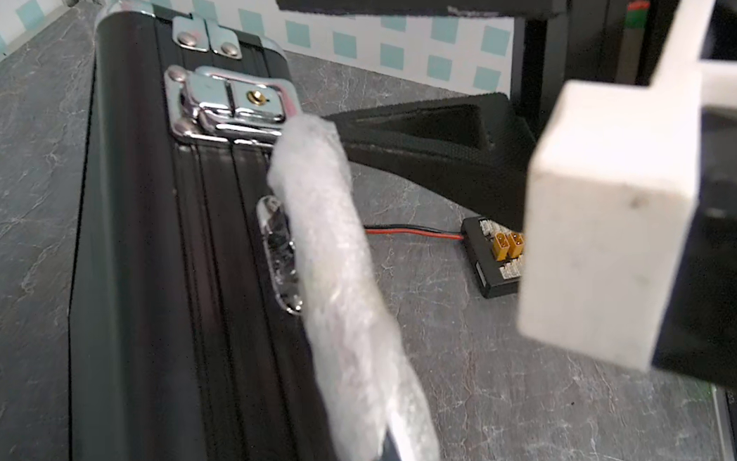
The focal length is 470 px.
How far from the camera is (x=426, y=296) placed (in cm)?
37.3

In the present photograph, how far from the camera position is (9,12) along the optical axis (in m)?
0.589

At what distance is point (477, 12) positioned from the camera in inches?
4.47

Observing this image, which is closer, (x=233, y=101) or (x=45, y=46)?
(x=233, y=101)

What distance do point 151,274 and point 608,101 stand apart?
10.5 centimetres

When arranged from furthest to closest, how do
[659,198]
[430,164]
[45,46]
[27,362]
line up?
[45,46] > [27,362] > [430,164] > [659,198]

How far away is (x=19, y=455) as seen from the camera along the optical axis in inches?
12.21

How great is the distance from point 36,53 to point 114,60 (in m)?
0.475

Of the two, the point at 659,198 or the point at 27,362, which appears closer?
the point at 659,198

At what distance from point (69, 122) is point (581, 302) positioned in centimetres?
53.2

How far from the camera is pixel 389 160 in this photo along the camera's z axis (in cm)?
16.2

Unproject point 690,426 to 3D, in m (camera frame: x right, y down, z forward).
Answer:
(0.234, 0.133, 0.311)

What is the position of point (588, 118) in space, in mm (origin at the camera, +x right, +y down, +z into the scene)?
(31, -15, 62)

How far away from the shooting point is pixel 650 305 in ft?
0.192

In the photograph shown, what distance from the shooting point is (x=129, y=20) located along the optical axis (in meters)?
0.180

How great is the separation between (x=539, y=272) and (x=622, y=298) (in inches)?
0.44

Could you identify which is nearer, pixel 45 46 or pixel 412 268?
pixel 412 268

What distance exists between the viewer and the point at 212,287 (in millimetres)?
124

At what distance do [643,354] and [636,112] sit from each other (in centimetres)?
3.2

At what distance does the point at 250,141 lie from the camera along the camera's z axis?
16.1cm

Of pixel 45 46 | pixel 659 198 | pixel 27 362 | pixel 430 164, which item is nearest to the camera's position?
pixel 659 198

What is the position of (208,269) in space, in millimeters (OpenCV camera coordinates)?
(-39, 9, 127)

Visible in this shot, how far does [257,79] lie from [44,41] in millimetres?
508
